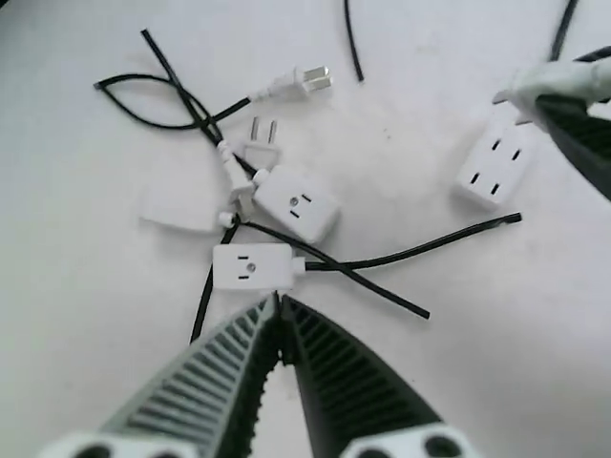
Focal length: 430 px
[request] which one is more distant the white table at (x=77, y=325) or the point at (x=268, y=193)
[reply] the white table at (x=77, y=325)
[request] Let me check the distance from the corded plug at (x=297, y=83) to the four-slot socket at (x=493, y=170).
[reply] around 12.1 cm
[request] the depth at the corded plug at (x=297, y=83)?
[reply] around 25.7 cm
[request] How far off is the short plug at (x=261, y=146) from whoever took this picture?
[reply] around 25.7 cm
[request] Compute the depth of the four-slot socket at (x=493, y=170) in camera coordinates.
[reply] around 24.1 cm
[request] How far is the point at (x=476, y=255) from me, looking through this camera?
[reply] around 24.3 cm
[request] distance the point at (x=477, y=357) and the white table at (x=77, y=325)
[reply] around 24.6 cm
